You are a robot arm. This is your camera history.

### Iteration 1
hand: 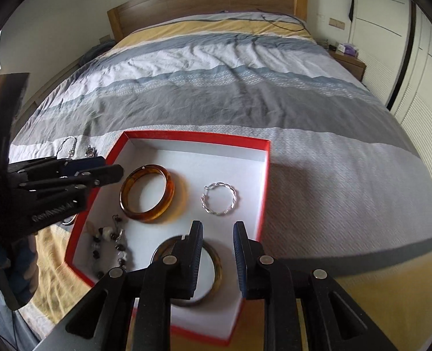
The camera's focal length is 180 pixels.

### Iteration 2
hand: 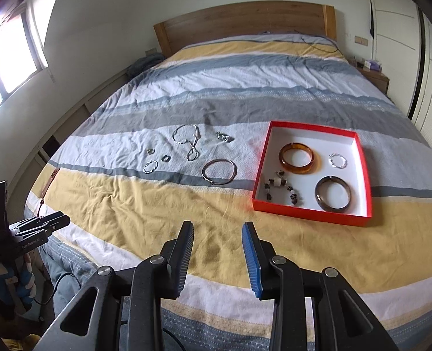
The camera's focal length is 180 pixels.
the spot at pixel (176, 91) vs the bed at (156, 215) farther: the spot at pixel (176, 91)
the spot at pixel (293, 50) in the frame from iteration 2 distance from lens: 984 millimeters
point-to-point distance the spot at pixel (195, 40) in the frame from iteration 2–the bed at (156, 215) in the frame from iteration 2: 1863 millimeters
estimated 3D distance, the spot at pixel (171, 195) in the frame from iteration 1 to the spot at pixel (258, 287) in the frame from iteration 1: 157 millimeters
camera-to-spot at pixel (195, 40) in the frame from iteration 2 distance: 1447 millimeters
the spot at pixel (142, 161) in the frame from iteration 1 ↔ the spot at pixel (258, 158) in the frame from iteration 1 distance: 158 millimeters
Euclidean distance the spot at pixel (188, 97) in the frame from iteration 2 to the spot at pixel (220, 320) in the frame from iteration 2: 683 millimeters
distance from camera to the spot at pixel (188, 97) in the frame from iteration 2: 635 millimeters
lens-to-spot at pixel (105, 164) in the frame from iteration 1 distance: 180 millimeters
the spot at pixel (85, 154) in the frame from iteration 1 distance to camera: 279 millimeters
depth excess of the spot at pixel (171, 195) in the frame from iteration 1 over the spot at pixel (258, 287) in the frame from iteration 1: 139 millimeters
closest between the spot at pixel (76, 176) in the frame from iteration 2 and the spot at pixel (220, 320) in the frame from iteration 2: the spot at pixel (220, 320) in the frame from iteration 2
